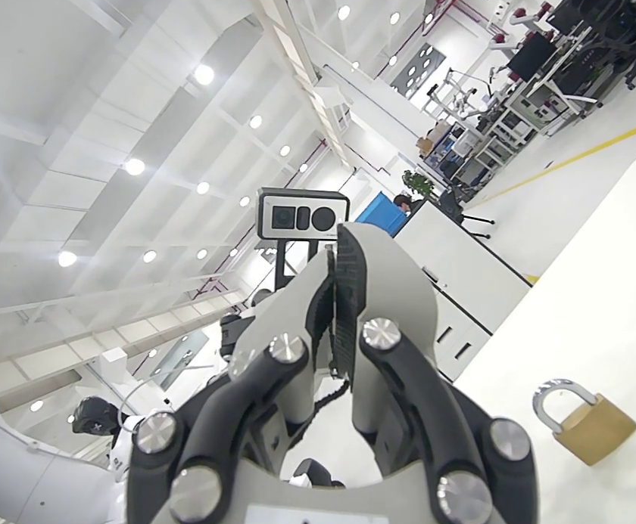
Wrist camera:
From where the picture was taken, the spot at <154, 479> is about 0.06 m away.
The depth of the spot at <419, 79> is 6.32 m.
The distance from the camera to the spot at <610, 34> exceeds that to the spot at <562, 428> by 3.09 m.
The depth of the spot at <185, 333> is 6.49 m.
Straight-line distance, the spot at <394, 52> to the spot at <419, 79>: 0.72 m.
